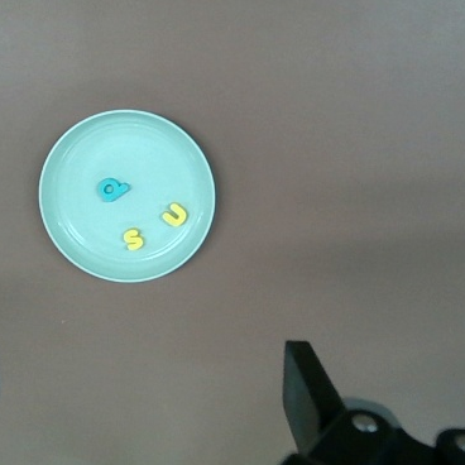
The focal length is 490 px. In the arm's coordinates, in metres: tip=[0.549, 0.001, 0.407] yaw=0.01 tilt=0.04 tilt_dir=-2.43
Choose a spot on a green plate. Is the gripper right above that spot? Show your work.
Green plate: at (86, 145)
Spot straight below the gripper: (175, 176)
Gap right in the image ≈ -0.100 m
Gap up in the image ≈ 0.037 m
Image right, in the arm's axes = (cos(yaw), sin(yaw)) = (cos(0.01), sin(0.01)) = (1.000, 0.010)
Image up, in the arm's axes = (-sin(yaw), cos(yaw)) = (-0.010, 1.000)
Move = gap right × image right + gap up × image up = -0.100 × (1.000, 0.010) + 0.037 × (-0.010, 1.000) = (-0.100, 0.036) m
New position = tip + move = (0.549, 0.001) + (-0.100, 0.036) = (0.449, 0.037) m
Length of the move = √((-0.100)² + 0.036²) = 0.106 m
Lined up (within 0.02 m)? 0.106 ≥ 0.02, so no
